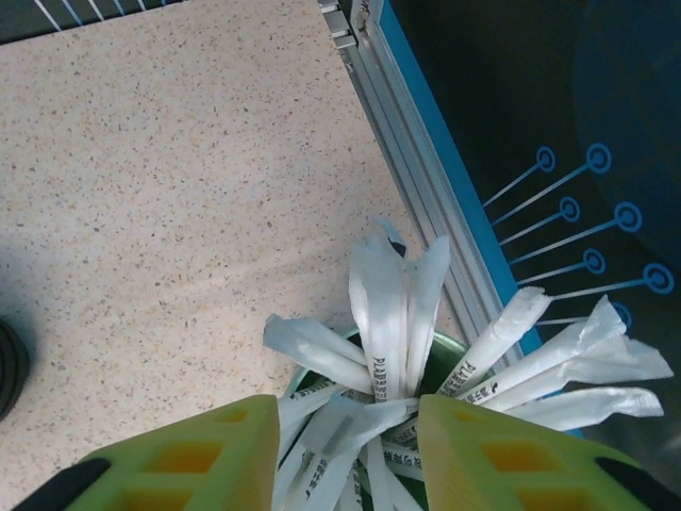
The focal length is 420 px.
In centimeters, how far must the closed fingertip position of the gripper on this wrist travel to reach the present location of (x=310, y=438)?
6.5

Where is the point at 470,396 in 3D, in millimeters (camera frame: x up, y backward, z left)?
(-57, -172, -53)

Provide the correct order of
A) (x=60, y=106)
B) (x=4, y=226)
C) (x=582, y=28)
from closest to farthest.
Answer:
(x=582, y=28) → (x=4, y=226) → (x=60, y=106)

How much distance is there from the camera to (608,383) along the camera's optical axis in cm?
13.9

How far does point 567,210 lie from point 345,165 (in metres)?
0.175

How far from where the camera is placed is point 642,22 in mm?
186

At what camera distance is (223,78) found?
363 mm

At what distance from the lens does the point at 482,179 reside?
14.01 inches

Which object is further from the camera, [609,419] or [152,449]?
[609,419]

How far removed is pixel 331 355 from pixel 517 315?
0.203ft

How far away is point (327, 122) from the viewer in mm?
363

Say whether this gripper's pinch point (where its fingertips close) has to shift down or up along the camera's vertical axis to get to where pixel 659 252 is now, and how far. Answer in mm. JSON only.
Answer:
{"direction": "up", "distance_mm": 38}

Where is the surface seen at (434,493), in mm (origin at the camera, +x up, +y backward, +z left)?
(-46, -82, -18)

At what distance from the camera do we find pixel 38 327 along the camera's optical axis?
31.0 centimetres

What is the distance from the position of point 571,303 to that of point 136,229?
33.5cm

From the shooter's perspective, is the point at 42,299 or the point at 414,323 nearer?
the point at 414,323

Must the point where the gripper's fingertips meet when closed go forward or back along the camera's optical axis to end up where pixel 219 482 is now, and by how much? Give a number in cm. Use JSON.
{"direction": "back", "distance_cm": 3.6}

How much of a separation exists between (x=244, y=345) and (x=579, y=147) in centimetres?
26.4

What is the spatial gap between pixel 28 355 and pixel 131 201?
0.135 metres

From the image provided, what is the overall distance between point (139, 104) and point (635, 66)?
351 millimetres

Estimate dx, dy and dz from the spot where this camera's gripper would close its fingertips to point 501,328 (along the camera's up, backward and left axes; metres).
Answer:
(0.011, -0.048, -0.053)

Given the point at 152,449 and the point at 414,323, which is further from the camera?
the point at 414,323

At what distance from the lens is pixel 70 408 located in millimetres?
301

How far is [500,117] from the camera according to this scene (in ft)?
1.002

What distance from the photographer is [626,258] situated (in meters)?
0.239

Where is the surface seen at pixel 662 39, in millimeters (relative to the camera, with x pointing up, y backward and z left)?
(96, -181, -140)

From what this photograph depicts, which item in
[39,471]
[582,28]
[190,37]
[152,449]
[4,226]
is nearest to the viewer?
[152,449]
